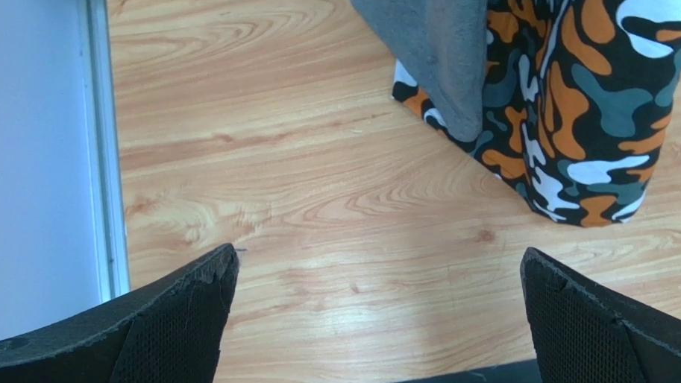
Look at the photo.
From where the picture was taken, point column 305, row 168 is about 479 mm away.
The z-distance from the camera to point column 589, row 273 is 424 mm.
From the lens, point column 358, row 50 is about 492 mm away.
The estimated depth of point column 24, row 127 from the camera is 472 mm.
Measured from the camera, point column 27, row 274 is 443 mm away.
